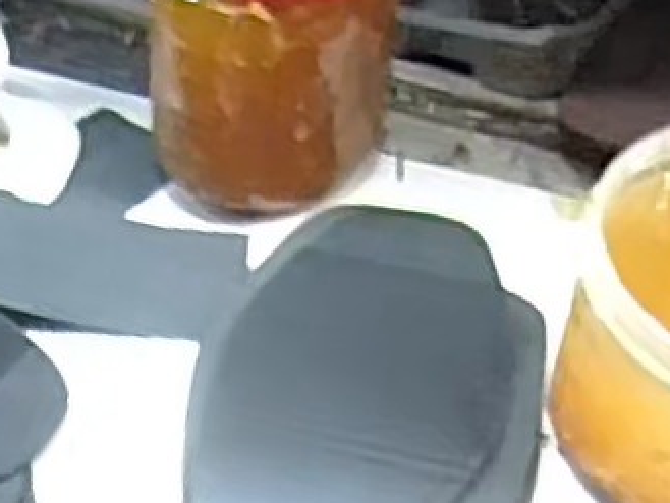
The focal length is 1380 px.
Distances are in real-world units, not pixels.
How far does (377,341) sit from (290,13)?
10.3 cm

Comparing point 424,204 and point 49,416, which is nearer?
point 49,416

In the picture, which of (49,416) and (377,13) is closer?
(49,416)

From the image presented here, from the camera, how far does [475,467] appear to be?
1.292ft

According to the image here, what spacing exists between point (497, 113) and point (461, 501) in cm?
20.2

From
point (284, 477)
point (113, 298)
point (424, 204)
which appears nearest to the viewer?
point (284, 477)

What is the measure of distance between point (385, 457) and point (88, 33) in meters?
0.251

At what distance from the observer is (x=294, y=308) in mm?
439

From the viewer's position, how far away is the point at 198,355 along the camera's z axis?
0.427m

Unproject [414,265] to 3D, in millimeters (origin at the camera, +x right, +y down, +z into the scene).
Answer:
(26, 5, 457)

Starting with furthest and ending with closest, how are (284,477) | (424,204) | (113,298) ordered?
1. (424,204)
2. (113,298)
3. (284,477)

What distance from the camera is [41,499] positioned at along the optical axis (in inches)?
15.28

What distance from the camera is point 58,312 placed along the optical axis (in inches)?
17.10

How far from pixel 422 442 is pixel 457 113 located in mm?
184

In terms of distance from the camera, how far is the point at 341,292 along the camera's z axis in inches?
17.57

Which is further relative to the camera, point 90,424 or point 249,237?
point 249,237

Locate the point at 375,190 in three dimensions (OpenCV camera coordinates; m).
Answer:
(0.014, -0.021, 0.491)

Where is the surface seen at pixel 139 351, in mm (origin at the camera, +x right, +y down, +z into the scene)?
(-61, 31, 426)

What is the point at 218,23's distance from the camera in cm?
42.4

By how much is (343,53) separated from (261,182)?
0.162 feet

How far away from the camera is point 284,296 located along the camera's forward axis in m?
0.443

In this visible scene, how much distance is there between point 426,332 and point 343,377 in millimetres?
33

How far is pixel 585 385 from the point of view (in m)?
0.393
